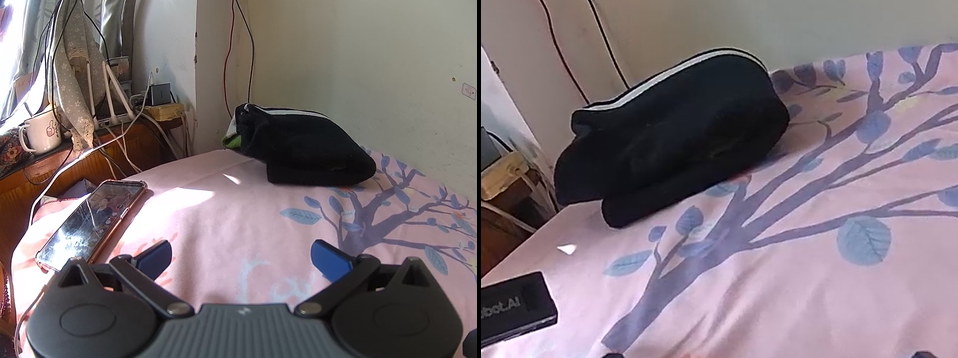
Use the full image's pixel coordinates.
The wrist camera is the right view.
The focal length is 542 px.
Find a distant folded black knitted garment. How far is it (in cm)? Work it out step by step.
Pixel: (677, 138)
Endpoints: (556, 190), (775, 88)
Apparent size = √((775 - 556)² + (190 - 88)²) = 242 px
Actual size ≈ 19.6 cm
Distance = focal length × actual size / apparent size = 542 × 19.6 / 242 = 43.9 cm
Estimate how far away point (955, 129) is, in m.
0.32
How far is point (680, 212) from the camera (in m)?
0.39
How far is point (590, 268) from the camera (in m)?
0.39
